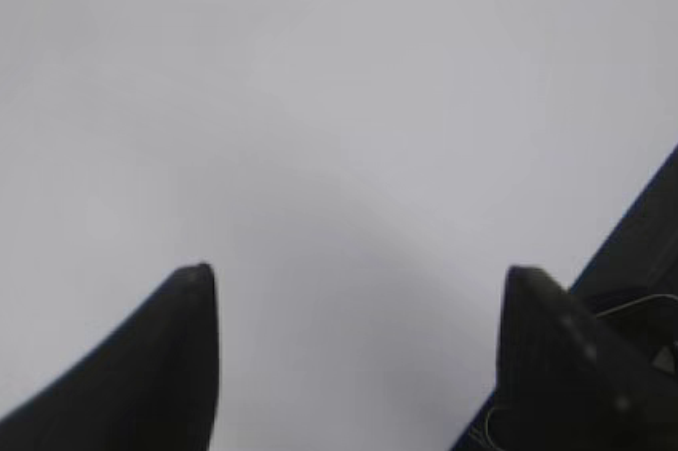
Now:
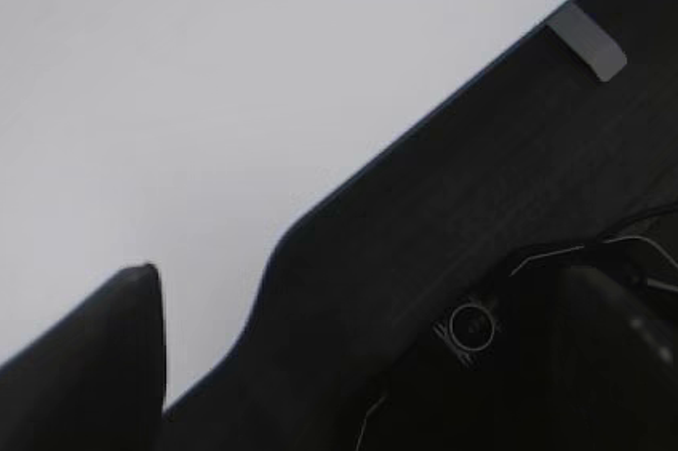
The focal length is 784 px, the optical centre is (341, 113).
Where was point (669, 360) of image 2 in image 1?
on the gripper
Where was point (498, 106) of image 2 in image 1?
hidden
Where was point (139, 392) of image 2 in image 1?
on the gripper
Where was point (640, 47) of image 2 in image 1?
hidden
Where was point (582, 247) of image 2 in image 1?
[606, 309]
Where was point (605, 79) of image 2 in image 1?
hidden
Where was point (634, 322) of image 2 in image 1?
on the gripper
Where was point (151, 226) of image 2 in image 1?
out of view
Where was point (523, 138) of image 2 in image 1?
hidden
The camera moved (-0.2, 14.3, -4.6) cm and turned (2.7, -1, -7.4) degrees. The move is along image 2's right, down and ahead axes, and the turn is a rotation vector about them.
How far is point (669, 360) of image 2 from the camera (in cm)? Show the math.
In image 1: it moves with the camera, so can't triangulate
Estimated depth ~ 8.9 cm
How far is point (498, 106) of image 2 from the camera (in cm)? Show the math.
In image 1: hidden, so can't triangulate
Estimated depth ~ 107.5 cm
